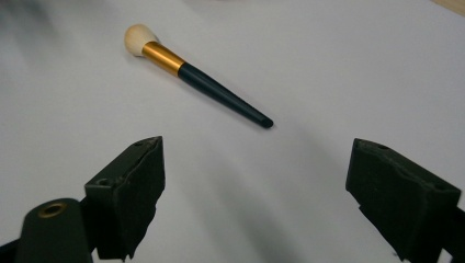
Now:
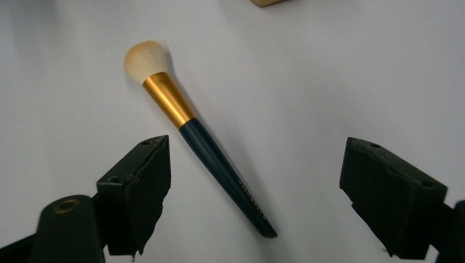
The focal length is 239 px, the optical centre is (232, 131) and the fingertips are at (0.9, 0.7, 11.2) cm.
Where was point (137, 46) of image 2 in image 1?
[132, 26]
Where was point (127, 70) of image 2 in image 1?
[128, 43]
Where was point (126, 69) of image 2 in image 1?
[127, 42]
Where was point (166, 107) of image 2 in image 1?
[163, 61]
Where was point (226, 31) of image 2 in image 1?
[194, 15]
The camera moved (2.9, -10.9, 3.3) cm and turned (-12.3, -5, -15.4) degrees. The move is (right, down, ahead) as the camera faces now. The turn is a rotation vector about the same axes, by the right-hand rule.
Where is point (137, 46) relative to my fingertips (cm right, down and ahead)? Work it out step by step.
Same point in image 1: (132, 26)
Lens distortion: small
Without the rotation = (132, 26) rotated by (12.3, 5, 15.4) degrees = (185, -62)
Disparity in y = -62 - 46 = -108 px
Pixels from centre = -62 - 131 = -193 px
Depth = (focal length * move down - pixels from centre * move ahead) / disparity = (239 * (-10.9) - (-193) * 3.3) / (-108) = (-2605.1 - (-636.9)) / (-108) = -1968.2 / (-108) = 18.2 cm
Right of the camera = (x - centre x) * depth / focal length = (137 - 232) * 18.2 / 239 = -7.2 cm
Down from the camera = (y - centre y) * depth / focal length = (46 - 131) * 18.2 / 239 = -6.5 cm
From the fingertips = (right, down, depth) - fingertips = (-7.2, -6.5, 18.2) - (0.9, 0.7, 11.2) = (-8.1, -7.2, 7.0) cm
Between the fingers? no
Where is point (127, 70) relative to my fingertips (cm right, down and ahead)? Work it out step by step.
Same point in image 1: (128, 43)
Lens distortion: small
Without the rotation = (128, 43) rotated by (12.3, 5, 15.4) degrees = (177, -42)
Disparity in y = -42 - 70 = -112 px
Pixels from centre = -42 - 131 = -173 px
Depth = (focal length * move down - pixels from centre * move ahead) / disparity = (239 * (-10.9) - (-173) * 3.3) / (-112) = (-2605.1 - (-570.9)) / (-112) = -2034.2 / (-112) = 18.2 cm
Right of the camera = (x - centre x) * depth / focal length = (127 - 232) * 18.2 / 239 = -8.0 cm
Down from the camera = (y - centre y) * depth / focal length = (70 - 131) * 18.2 / 239 = -4.6 cm
From the fingertips = (right, down, depth) - fingertips = (-8.0, -4.6, 18.2) - (0.9, 0.7, 11.2) = (-8.9, -5.3, 7.0) cm
Between the fingers? no
